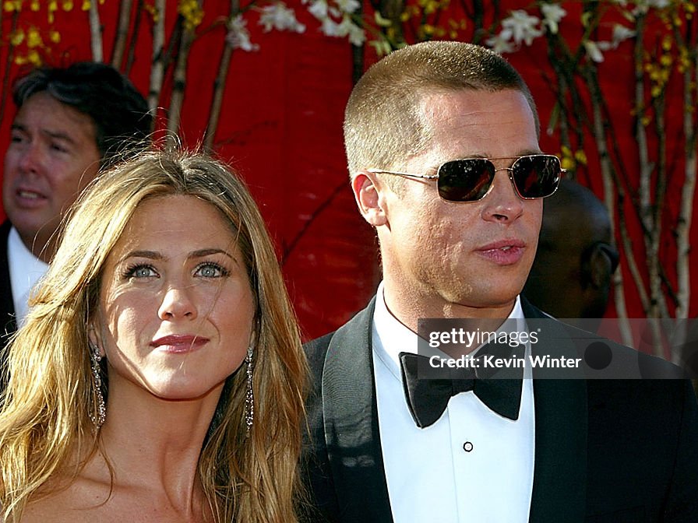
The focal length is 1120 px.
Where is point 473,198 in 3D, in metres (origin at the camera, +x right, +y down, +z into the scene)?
(0.28, -0.14, 2.53)

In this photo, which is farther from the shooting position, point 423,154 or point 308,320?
point 308,320

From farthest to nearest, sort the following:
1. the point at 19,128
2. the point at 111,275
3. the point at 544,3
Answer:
the point at 544,3
the point at 19,128
the point at 111,275

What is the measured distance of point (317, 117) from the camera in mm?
4644

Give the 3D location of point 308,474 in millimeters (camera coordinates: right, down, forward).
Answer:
(-92, 480, 2525)

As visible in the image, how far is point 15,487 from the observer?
2.23m

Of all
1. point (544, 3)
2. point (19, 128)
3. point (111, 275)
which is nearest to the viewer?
point (111, 275)

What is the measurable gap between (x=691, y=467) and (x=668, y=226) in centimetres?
318

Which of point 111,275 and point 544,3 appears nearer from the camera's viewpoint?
point 111,275

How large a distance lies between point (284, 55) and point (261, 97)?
20cm

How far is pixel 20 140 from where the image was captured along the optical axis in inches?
138

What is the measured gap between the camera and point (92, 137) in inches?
137

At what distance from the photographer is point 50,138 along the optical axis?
3.47 m

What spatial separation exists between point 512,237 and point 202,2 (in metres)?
2.36

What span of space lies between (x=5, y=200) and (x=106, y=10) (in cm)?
131

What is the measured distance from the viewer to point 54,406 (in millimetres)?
2442

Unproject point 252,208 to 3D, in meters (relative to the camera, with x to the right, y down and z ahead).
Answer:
(-0.22, -0.12, 2.58)

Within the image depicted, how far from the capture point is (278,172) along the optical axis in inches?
180

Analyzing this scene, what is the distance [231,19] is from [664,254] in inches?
95.3

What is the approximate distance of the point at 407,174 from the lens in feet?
8.65

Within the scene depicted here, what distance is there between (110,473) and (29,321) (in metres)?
0.43

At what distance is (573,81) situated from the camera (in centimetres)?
499

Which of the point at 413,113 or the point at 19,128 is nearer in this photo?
the point at 413,113
